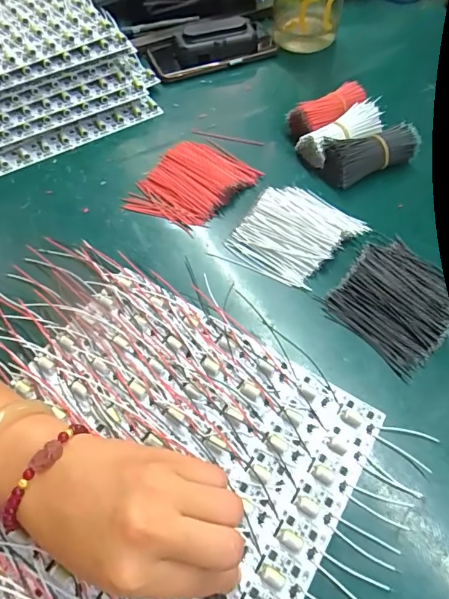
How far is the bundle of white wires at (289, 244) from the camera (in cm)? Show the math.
Edge pixels: (209, 254), (370, 228)
Real size ≈ 14.8 cm
Size in the image = √((370 - 209)² + (254 - 228)²) = 163 px
Focal length ≈ 420 px
Depth = focal length · real size / size in the image = 420 · 14.8 / 163 = 38.1 cm
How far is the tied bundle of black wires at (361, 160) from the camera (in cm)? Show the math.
Edge pixels: (315, 169), (419, 144)
Real size ≈ 10.9 cm
Size in the image = √((419 - 315)² + (169 - 144)²) = 107 px
Depth = focal length · real size / size in the image = 420 · 10.9 / 107 = 42.8 cm
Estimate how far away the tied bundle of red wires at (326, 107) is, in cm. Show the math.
Edge pixels: (287, 127), (364, 89)
Real size ≈ 9.4 cm
Size in the image = √((364 - 287)² + (127 - 89)²) = 86 px
Depth = focal length · real size / size in the image = 420 · 9.4 / 86 = 45.9 cm
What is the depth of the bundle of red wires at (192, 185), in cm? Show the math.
Edge pixels: (123, 207), (263, 174)
Real size ≈ 14.5 cm
Size in the image = √((263 - 123)² + (207 - 174)²) = 144 px
Depth = focal length · real size / size in the image = 420 · 14.5 / 144 = 42.3 cm
